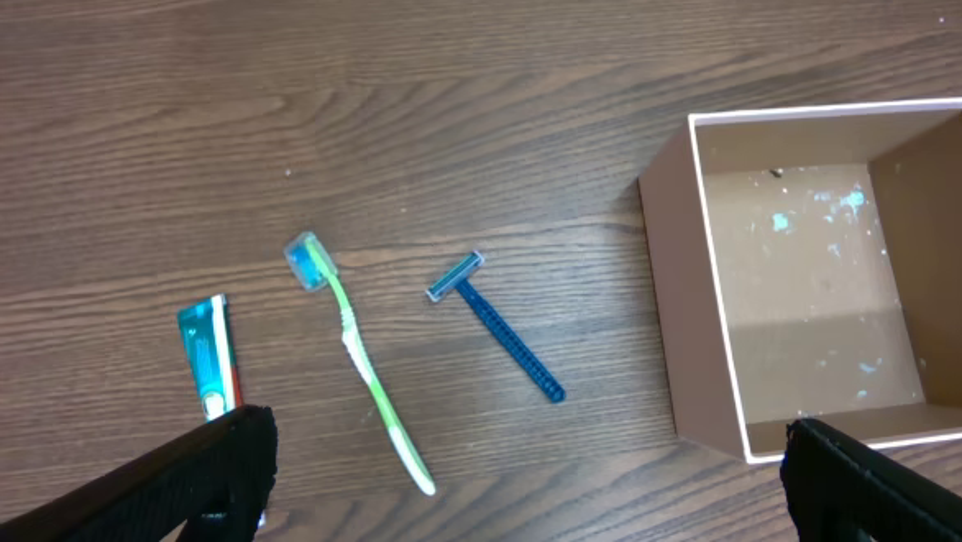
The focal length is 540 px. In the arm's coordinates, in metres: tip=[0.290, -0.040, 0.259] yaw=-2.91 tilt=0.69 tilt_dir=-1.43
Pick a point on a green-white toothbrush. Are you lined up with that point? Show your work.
Green-white toothbrush: at (316, 270)
Spot straight below the gripper: (493, 390)
Error right in the image ~ -0.121 m
Error up in the image ~ 0.076 m
Image right, in the arm's axes = (cos(yaw), sin(yaw)) = (cos(-2.91), sin(-2.91)) = (-0.973, -0.230)
Image up, in the arm's axes = (-sin(yaw), cos(yaw)) = (0.230, -0.973)
Move = error right * image right + error up * image up = -0.121 * (-0.973, -0.230) + 0.076 * (0.230, -0.973) = (0.135, -0.046) m
Target = tip + move = (0.290, -0.040) + (0.135, -0.046) = (0.425, -0.086) m
Distance to move = sqrt(0.135**2 + (-0.046)**2) = 0.143 m
Lined up (within 0.02 m)? 0.143 >= 0.02, so no
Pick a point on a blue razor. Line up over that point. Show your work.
Blue razor: at (453, 280)
Spot straight below the gripper: (493, 390)
Error right in the image ~ -0.029 m
Error up in the image ~ 0.070 m
Image right, in the arm's axes = (cos(yaw), sin(yaw)) = (cos(-2.91), sin(-2.91)) = (-0.973, -0.230)
Image up, in the arm's axes = (-sin(yaw), cos(yaw)) = (0.230, -0.973)
Move = error right * image right + error up * image up = -0.029 * (-0.973, -0.230) + 0.070 * (0.230, -0.973) = (0.044, -0.061) m
Target = tip + move = (0.290, -0.040) + (0.044, -0.061) = (0.334, -0.101) m
Distance to move = sqrt(0.044**2 + (-0.061)**2) = 0.075 m
Lined up before the move (within 0.02 m)? 0.075 >= 0.02, so no
